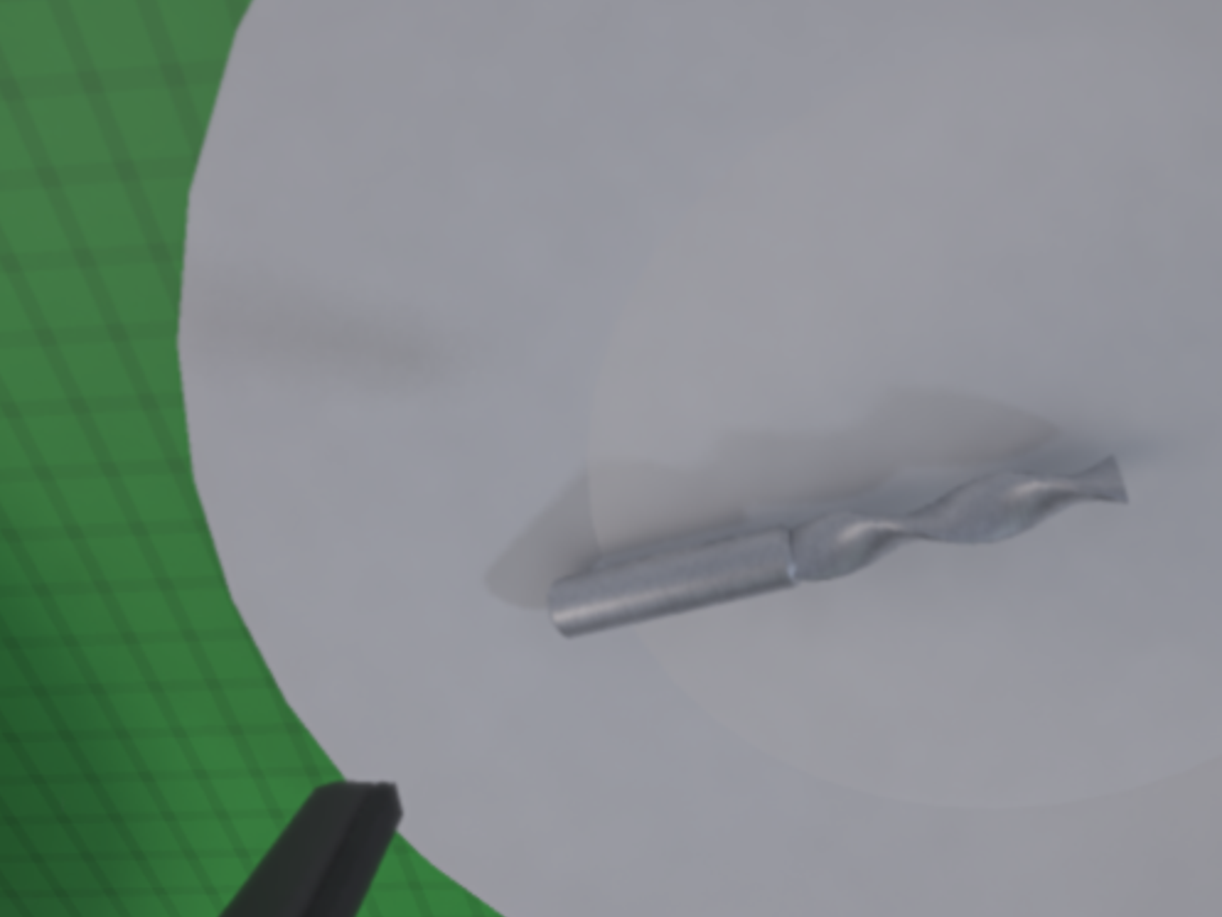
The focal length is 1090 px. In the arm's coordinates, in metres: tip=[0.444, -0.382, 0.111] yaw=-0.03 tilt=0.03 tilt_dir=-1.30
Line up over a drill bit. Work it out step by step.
Drill bit: at (815, 549)
Spot straight below the gripper: (820, 552)
Offset right in the image ≈ 0.000 m
Offset up in the image ≈ 0.005 m
Image right, in the arm's axes = (cos(yaw), sin(yaw)) = (cos(-0.03), sin(-0.03)) = (1.000, -0.030)
Image up, in the arm's axes = (-sin(yaw), cos(yaw)) = (0.030, 1.000)
Move = offset right · image right + offset up · image up = 0.000 · (1.000, -0.030) + 0.005 · (0.030, 1.000) = (0.000, 0.005) m
New position = tip + move = (0.444, -0.382) + (0.000, 0.005) = (0.444, -0.377) m
Length of the move = √(0.000² + 0.005²) = 0.005 m
Lined up before moving (within 0.02 m)? 0.005 < 0.02, so yes
